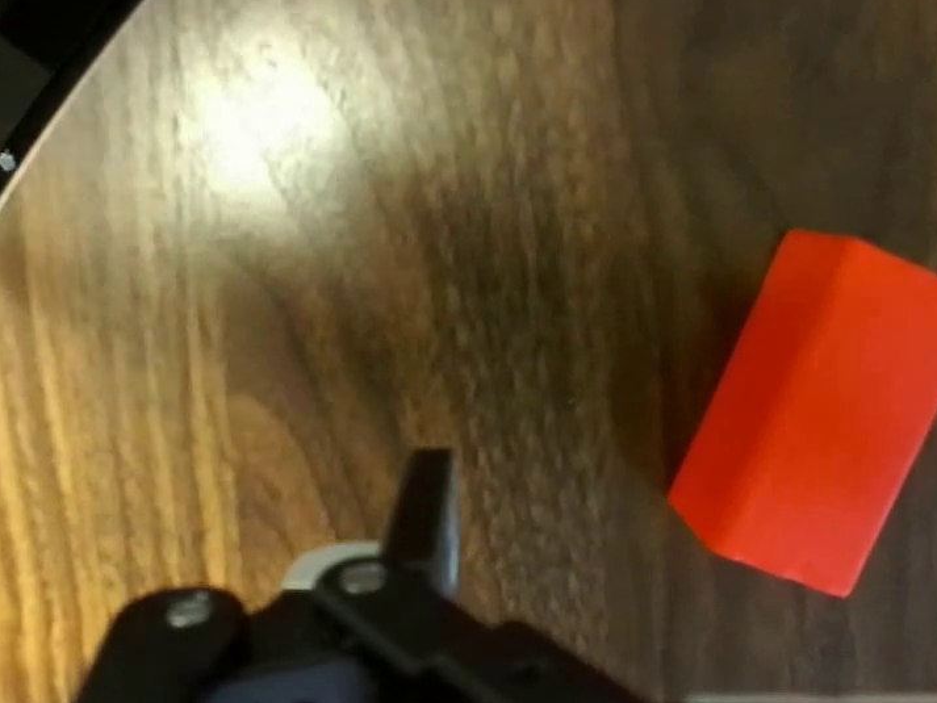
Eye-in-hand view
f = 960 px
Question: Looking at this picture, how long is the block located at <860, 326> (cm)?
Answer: About 5.9 centimetres.

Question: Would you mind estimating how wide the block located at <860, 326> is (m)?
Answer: About 0.039 metres.

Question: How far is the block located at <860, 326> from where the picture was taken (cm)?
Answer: About 16.5 centimetres.

